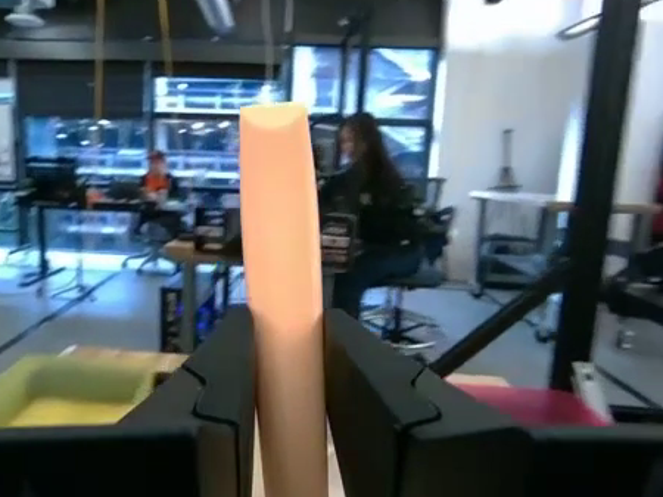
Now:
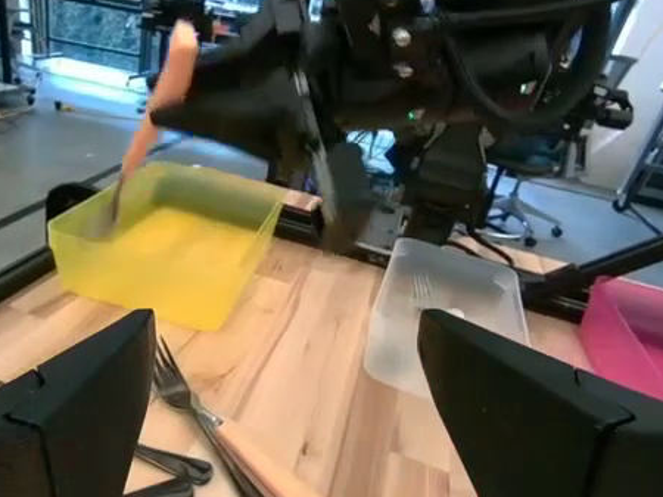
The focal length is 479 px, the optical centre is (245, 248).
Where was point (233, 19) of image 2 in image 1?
[108, 185]
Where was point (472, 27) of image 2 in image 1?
moved
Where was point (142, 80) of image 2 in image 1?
[21, 253]
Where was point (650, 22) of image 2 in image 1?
[448, 147]
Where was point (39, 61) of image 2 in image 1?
out of view
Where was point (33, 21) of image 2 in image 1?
out of view
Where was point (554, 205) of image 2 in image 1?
[424, 304]
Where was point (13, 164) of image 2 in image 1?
out of view
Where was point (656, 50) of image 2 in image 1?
[457, 168]
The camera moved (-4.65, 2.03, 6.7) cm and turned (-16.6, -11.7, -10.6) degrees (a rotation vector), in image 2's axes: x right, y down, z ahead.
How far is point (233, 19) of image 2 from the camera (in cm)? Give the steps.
In image 1: (108, 185)
Lens distortion: small
Corrected for the turn = (108, 185) rotated by (16.6, 11.7, 10.6) degrees = (230, 22)
Parallax in x = 230 - 233 = -3 px, too small to triangulate
Depth by eye ≈ 393.2 cm
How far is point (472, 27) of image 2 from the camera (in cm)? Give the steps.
In image 1: it moved, so can't triangulate
Depth by eye ≈ 22.3 cm
